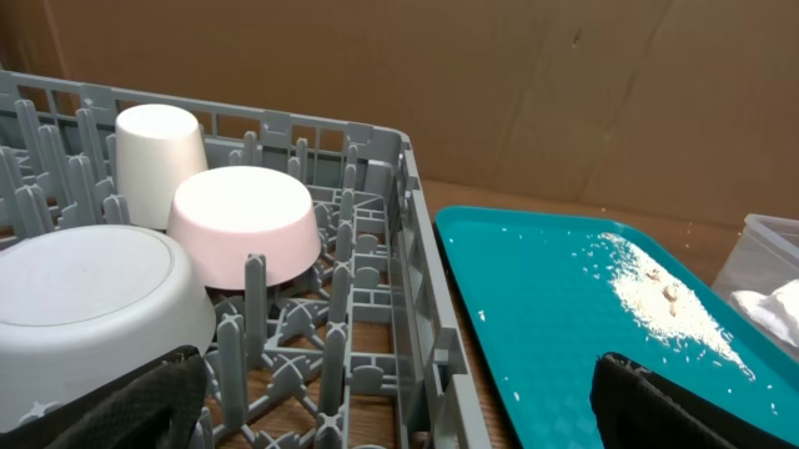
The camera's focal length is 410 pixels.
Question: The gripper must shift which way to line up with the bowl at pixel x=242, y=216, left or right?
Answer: left

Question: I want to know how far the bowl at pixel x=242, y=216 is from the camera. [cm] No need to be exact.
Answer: 28

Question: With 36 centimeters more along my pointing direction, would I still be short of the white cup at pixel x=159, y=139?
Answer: Nope

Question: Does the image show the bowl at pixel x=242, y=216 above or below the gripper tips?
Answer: Above

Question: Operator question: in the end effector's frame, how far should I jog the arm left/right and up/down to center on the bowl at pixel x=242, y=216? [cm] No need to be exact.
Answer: left by 11 and down by 5

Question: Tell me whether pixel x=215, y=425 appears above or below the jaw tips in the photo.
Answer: Below

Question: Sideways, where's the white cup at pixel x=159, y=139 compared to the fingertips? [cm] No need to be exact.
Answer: left by 18

